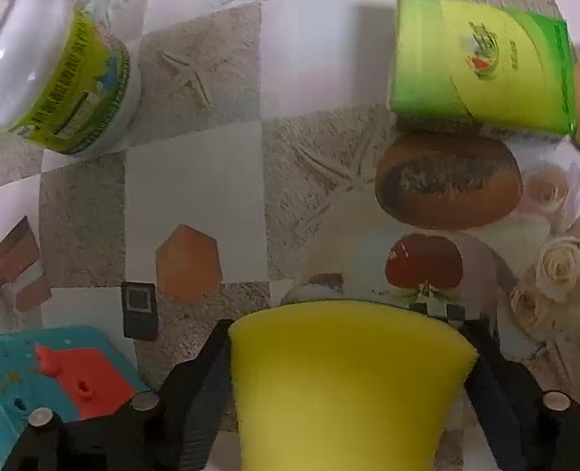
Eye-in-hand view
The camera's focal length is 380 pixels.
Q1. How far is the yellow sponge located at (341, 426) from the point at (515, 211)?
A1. 9.2 centimeters

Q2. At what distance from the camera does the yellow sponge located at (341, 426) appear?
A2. 8.9 centimeters

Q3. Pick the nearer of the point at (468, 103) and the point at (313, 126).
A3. the point at (468, 103)

